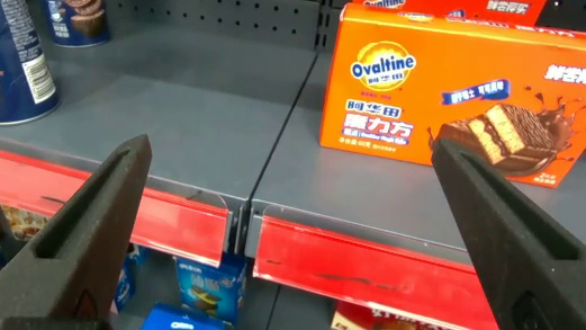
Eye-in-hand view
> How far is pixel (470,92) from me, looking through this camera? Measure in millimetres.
248 mm
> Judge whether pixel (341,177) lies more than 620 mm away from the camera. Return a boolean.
False
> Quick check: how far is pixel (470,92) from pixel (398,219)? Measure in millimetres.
95 mm
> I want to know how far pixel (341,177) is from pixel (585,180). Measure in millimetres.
194 mm
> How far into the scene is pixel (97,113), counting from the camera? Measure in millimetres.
305 mm
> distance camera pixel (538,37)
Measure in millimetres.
227 mm
